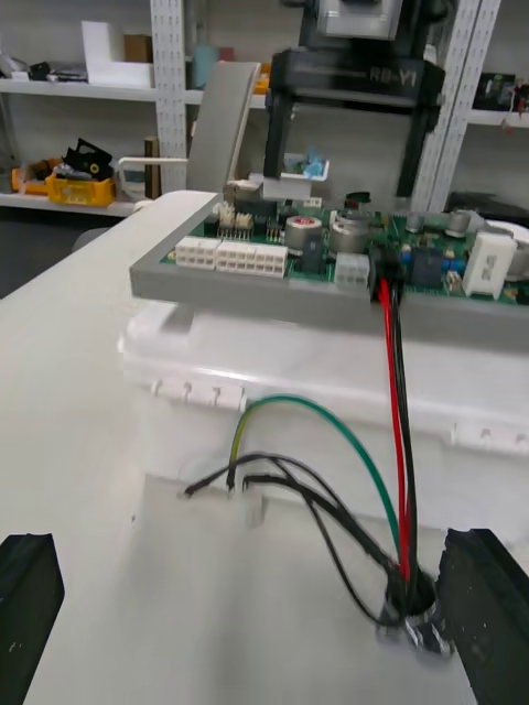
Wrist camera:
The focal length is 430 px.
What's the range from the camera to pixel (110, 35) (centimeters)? Roughly 225.3 centimeters
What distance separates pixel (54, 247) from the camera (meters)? Roughly 2.533 meters
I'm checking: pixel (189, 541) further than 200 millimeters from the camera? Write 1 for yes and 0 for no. 1
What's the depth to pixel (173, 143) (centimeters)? Roughly 237.4 centimeters
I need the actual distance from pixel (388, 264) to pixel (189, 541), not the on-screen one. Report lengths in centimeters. Roughly 18.0 centimeters
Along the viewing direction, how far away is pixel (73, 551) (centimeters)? Roughly 23.1 centimeters
